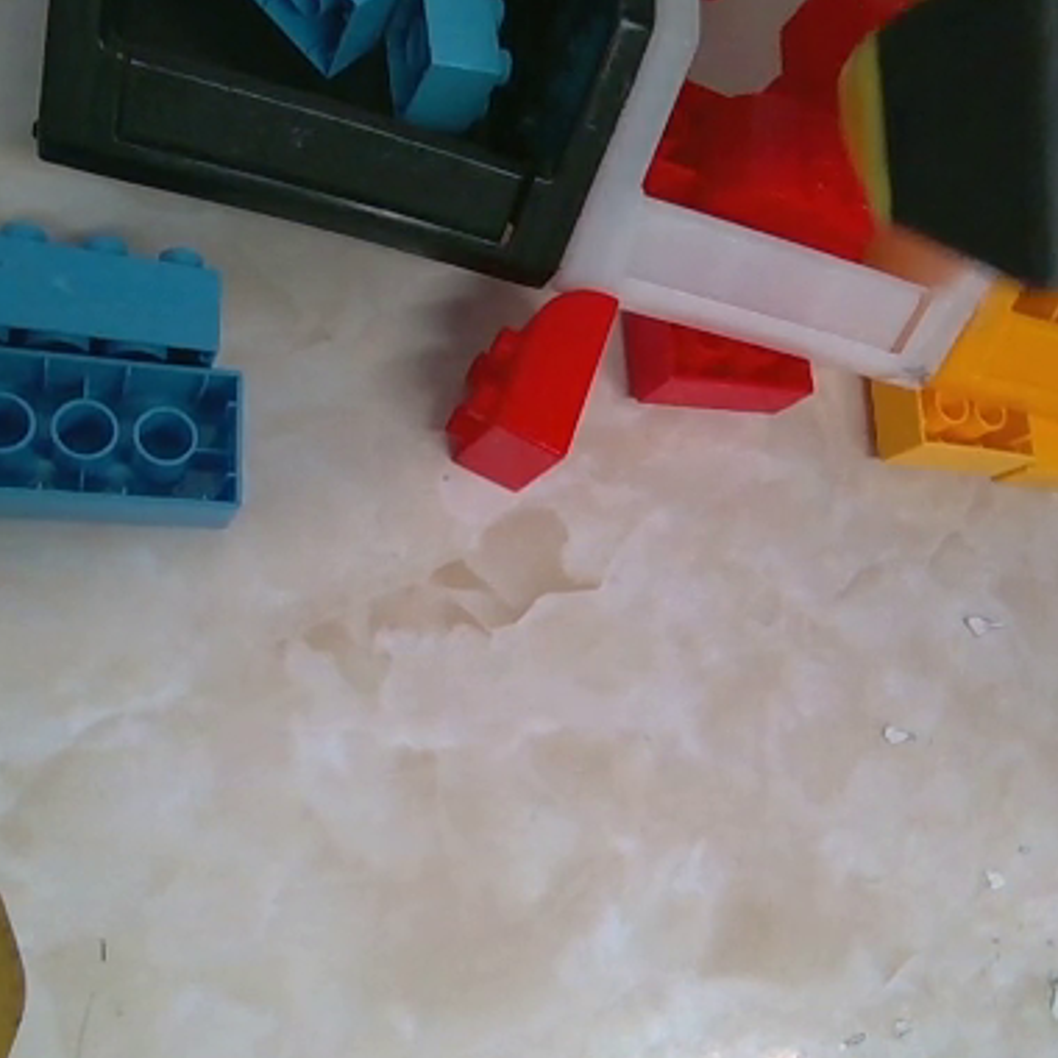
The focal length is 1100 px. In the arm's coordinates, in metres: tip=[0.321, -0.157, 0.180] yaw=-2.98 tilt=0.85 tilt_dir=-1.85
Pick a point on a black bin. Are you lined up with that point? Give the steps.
Black bin: pixel (321, 154)
Where the gripper would land if lowered vertically: (227, 909)
Gap right in the image ≈ -0.002 m
Gap up in the image ≈ 0.160 m
Image right, in the arm's axes = (cos(yaw), sin(yaw)) = (cos(-2.98), sin(-2.98)) = (-0.987, -0.161)
Image up, in the arm's axes = (-sin(yaw), cos(yaw)) = (0.161, -0.987)
Move = gap right × image right + gap up × image up = -0.002 × (-0.987, -0.161) + 0.160 × (0.161, -0.987) = (0.028, -0.158) m
New position = tip + move = (0.321, -0.157) + (0.028, -0.158) = (0.349, -0.315) m
Length of the move = √(0.028² + (-0.158)²) = 0.160 m
Lined up (within 0.02 m)? 0.160 ≥ 0.02, so no
